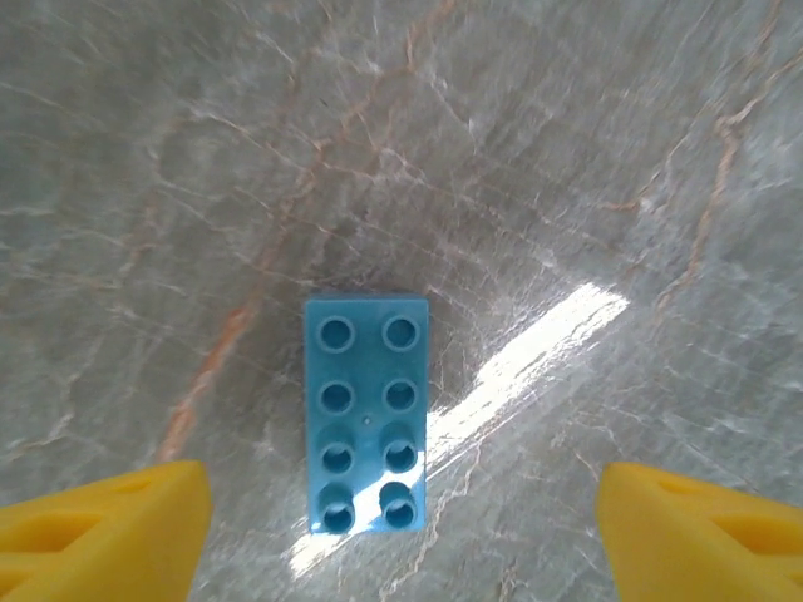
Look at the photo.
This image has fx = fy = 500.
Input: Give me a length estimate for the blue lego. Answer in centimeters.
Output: 6.2 cm.
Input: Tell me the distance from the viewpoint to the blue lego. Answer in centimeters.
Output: 12.8 cm.
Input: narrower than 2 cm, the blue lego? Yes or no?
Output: No.
